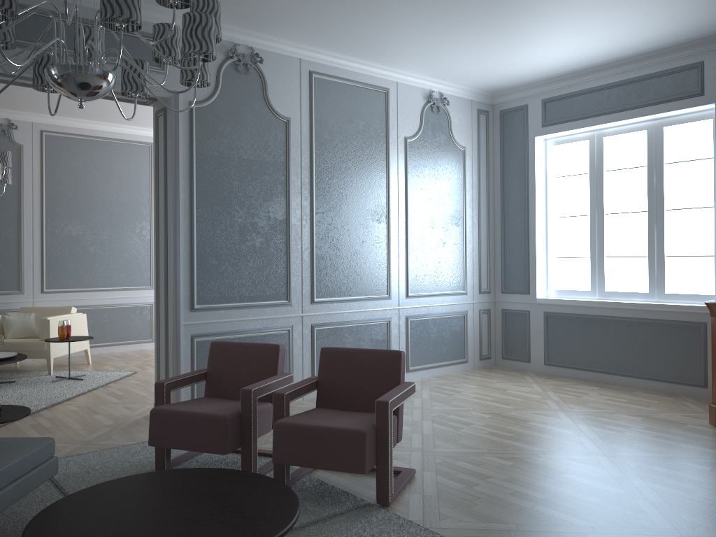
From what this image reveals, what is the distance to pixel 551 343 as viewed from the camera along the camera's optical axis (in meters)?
5.81

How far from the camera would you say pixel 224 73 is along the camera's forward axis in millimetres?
4415

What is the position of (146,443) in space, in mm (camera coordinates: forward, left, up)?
(3642, 1242, -1092)

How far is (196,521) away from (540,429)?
2562mm

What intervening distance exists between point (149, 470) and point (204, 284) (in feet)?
4.73

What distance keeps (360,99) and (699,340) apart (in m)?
3.30

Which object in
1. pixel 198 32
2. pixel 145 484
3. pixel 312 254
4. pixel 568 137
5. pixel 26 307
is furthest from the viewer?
pixel 26 307

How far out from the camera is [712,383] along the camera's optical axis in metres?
4.02

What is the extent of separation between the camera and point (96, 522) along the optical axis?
200cm

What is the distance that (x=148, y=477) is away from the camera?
7.92ft

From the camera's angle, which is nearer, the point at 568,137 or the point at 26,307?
the point at 568,137

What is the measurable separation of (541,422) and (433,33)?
2.85m

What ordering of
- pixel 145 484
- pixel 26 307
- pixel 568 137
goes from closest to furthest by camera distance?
pixel 145 484, pixel 568 137, pixel 26 307

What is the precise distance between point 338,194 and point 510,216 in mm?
2017

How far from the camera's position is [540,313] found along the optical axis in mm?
5903

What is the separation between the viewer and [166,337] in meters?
4.22

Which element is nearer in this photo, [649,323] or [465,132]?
[649,323]

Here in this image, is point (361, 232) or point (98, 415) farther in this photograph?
point (361, 232)

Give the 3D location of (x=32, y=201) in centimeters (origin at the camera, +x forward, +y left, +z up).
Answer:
(693, 364, 63)

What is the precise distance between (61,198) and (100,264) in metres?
0.87

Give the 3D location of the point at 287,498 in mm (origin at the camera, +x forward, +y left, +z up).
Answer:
(2190, 248, -852)

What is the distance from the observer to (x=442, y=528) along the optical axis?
249 centimetres

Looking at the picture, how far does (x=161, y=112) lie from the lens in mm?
4279
